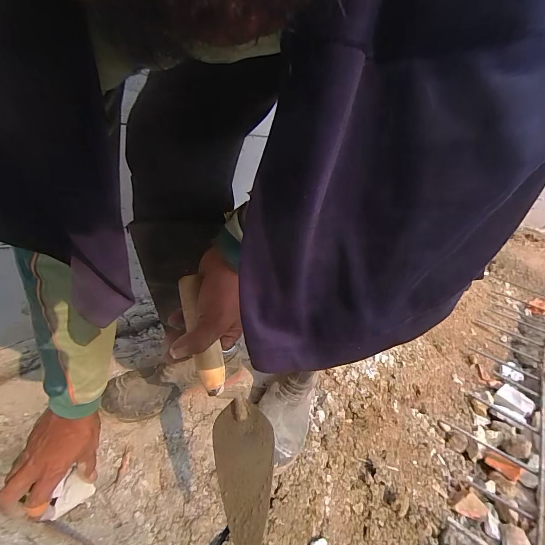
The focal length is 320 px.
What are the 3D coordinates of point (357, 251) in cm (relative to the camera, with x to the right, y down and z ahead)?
(4.6, -1.1, 17.1)

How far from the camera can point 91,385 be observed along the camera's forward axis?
46.6 cm

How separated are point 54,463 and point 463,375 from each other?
122.7cm

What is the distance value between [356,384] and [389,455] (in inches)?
7.35

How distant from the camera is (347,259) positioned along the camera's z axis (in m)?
0.175

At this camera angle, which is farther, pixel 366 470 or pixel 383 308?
pixel 366 470

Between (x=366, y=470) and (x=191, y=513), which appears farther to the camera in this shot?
(x=366, y=470)

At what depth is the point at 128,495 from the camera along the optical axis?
508mm

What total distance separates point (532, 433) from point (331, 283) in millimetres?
1151

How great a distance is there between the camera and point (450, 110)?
132 millimetres

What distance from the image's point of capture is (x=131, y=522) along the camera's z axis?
47.5 cm

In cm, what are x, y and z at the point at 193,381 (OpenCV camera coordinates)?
(-14.8, 20.7, 60.8)

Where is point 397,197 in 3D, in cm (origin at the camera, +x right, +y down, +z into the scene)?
(6.1, -3.6, 15.5)

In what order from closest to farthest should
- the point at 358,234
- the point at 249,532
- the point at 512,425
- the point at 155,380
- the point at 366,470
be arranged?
the point at 358,234 → the point at 249,532 → the point at 155,380 → the point at 366,470 → the point at 512,425

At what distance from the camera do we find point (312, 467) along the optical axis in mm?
581

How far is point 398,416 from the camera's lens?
824 mm

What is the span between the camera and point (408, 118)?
5.67 inches

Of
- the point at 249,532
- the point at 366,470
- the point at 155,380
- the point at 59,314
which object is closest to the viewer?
the point at 249,532

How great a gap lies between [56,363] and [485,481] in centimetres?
103.3

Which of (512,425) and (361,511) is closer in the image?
(361,511)

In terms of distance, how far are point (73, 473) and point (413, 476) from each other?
723 mm

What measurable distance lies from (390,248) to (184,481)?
1.764ft

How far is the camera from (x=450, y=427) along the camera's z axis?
92.2 cm
